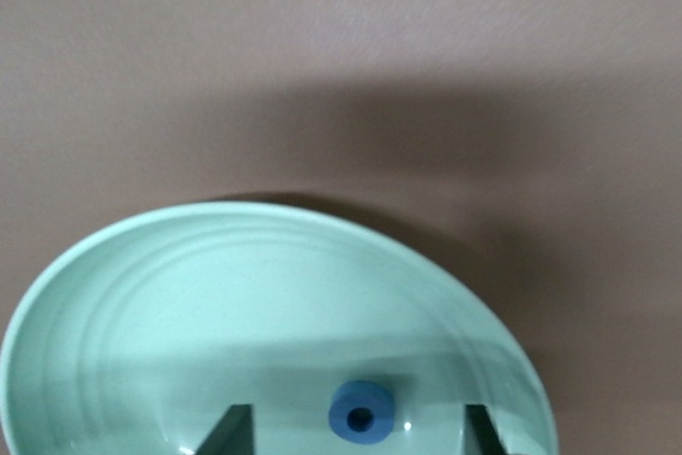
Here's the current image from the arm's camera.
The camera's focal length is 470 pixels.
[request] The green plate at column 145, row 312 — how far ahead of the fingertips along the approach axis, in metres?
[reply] About 0.008 metres
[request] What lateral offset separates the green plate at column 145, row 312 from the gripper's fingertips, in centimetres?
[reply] Left by 7.8 centimetres
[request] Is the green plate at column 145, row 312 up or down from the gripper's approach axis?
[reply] Up
